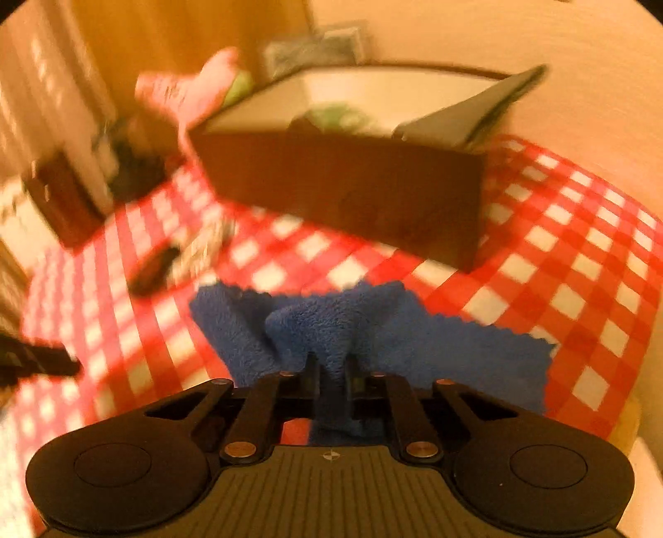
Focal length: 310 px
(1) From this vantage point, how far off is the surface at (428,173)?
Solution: 19.2 cm
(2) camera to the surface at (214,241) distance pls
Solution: 32.3 cm
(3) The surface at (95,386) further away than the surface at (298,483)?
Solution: yes
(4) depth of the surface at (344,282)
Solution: 26.9 cm
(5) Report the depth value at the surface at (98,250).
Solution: 41.9 cm
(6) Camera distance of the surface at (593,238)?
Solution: 23.5 cm
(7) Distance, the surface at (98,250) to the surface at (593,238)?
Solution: 69.8 cm
